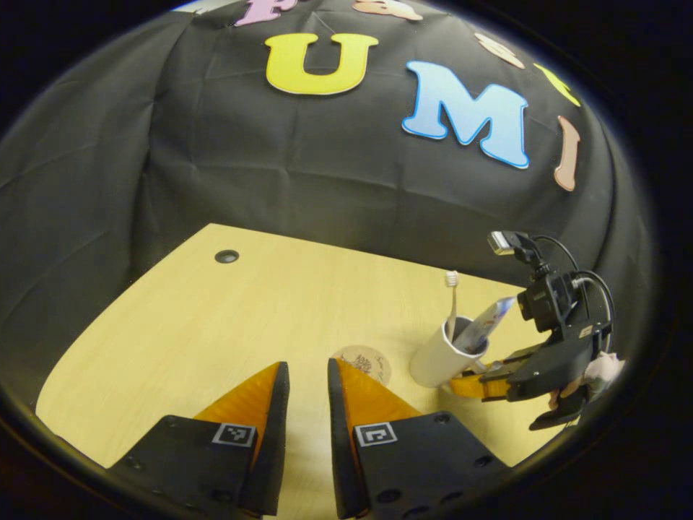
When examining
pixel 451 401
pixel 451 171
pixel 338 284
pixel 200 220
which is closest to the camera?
pixel 451 401

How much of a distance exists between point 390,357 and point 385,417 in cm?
28.9

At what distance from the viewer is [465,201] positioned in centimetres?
61.7

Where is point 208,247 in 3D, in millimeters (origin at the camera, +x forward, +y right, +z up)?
(516, -357, 39)

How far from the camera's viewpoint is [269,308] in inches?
15.25

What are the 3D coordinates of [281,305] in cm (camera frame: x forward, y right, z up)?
(40.0, -11.8, -9.6)

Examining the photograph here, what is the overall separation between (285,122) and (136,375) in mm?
778

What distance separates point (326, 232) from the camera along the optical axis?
2.421 feet

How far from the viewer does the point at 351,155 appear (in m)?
0.60

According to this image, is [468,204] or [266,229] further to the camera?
[266,229]

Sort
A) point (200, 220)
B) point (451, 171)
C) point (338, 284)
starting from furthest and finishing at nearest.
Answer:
point (200, 220) → point (451, 171) → point (338, 284)

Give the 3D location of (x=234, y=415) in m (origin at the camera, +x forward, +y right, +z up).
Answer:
(0.069, -0.045, -0.079)

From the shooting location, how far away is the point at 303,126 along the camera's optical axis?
0.56m

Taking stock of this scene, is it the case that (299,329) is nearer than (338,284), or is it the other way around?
(299,329)

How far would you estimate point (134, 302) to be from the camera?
0.942 ft

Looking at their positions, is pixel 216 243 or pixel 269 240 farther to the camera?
pixel 269 240

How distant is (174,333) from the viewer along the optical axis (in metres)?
0.27

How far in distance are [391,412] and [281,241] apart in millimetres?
594

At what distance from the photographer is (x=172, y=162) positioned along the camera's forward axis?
1.978ft

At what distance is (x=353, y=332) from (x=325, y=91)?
0.72m

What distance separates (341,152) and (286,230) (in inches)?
13.71

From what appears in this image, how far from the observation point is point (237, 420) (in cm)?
6.6

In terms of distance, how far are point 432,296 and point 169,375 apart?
55.3 centimetres
